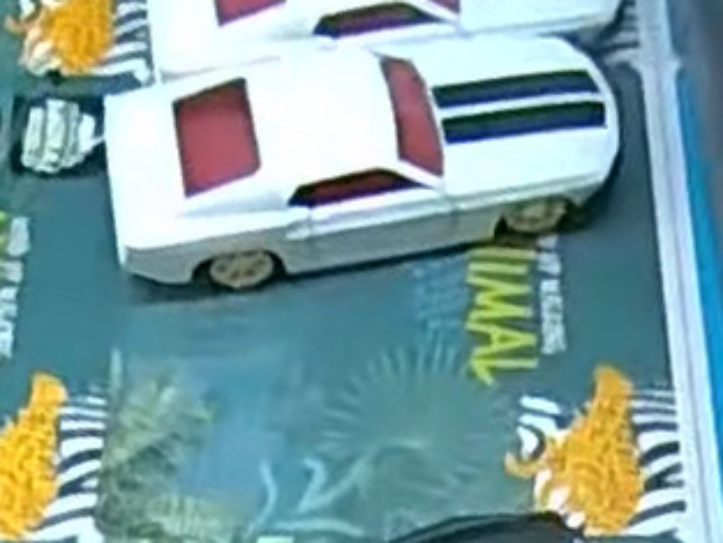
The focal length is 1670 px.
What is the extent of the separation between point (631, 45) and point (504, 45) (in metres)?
0.045

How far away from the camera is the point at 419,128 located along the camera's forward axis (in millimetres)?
423

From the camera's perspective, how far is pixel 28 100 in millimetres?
471

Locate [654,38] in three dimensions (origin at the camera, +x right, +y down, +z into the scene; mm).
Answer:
(83, -66, 472)

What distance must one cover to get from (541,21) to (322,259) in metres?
0.090

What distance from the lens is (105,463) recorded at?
1.337ft

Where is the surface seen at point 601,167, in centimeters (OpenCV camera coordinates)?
(6.1, -2.6, 42.4)

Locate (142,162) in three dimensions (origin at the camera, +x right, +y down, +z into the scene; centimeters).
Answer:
(-5.6, -2.7, 42.4)

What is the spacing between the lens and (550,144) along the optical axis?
1.405ft

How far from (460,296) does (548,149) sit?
4.4 centimetres

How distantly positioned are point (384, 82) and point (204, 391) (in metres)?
0.091

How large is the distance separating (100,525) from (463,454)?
0.291 feet

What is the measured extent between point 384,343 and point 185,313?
0.172ft

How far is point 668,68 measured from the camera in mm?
467

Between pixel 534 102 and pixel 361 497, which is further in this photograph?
pixel 534 102

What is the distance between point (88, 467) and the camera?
40.7 cm

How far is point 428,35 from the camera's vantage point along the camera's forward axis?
1.462 feet

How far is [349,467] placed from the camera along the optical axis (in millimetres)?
402

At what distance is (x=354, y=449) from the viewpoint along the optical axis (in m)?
0.405
